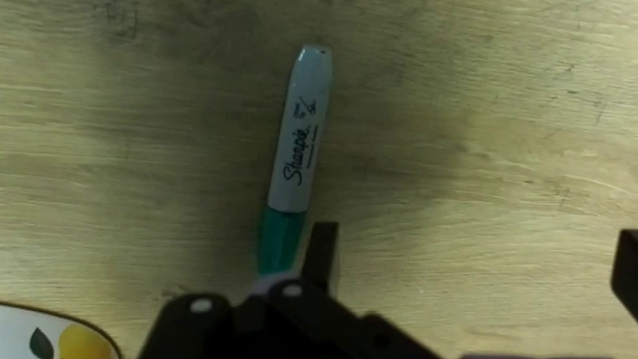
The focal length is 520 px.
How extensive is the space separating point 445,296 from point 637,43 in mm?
199

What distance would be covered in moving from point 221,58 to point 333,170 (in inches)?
3.30

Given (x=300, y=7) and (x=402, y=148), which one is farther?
(x=402, y=148)

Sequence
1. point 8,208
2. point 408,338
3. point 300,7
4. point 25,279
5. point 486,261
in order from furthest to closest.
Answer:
point 486,261, point 25,279, point 8,208, point 300,7, point 408,338

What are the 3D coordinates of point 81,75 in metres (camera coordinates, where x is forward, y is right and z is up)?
(0.239, -0.103, 0.045)

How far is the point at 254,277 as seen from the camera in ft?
1.02

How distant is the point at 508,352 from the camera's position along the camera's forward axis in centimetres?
39.9

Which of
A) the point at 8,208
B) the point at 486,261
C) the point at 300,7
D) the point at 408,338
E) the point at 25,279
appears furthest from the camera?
the point at 486,261

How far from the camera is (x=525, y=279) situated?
36.2 cm

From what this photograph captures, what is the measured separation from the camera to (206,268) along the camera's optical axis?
0.30m

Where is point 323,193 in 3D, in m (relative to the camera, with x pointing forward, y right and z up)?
(0.293, 0.003, -0.008)

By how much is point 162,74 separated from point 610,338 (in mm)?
410

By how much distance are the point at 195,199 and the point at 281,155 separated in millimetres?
52

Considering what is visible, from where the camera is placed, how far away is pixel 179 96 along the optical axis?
0.25 m

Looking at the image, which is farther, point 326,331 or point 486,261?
point 486,261

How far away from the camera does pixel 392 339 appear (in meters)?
0.09

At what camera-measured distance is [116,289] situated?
0.30 metres

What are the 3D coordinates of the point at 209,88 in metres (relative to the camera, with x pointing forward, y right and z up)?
(0.252, -0.051, 0.043)

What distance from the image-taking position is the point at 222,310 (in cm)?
11.0

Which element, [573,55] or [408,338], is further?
[573,55]

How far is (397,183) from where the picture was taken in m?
0.30

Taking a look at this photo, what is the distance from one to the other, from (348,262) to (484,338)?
144mm

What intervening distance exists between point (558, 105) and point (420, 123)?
8.7 centimetres
